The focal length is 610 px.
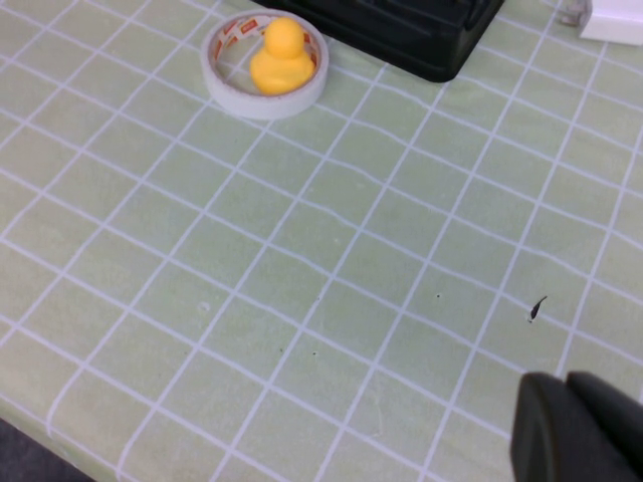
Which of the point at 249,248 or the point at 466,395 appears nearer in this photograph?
the point at 466,395

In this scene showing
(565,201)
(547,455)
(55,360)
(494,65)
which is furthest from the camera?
(494,65)

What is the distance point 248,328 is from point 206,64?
197mm

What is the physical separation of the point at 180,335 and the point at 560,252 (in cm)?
24.7

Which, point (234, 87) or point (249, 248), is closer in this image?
point (249, 248)

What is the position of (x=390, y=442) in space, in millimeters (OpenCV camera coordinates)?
(39, 103, 335)

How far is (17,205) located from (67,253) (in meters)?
0.050

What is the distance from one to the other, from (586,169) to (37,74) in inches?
15.63

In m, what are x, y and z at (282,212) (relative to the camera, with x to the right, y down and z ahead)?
(-0.024, -0.028, 0.401)

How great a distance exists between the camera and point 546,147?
441 mm

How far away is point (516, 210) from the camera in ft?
1.357

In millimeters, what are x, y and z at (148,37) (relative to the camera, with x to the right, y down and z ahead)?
(-130, -165, 466)

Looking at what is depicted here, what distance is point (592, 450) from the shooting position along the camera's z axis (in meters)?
0.088

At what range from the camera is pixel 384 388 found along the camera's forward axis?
1.147 ft

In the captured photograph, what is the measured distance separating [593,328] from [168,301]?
259mm

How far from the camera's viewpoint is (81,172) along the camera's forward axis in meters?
0.406

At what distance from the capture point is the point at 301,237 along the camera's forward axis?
393 mm

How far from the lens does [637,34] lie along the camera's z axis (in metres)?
0.485

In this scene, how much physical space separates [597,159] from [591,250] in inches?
3.06

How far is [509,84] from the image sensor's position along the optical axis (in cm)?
46.8

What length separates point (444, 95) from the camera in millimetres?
458

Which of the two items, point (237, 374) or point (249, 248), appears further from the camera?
point (249, 248)

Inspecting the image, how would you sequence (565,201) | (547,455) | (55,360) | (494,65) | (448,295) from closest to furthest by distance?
(547,455), (55,360), (448,295), (565,201), (494,65)
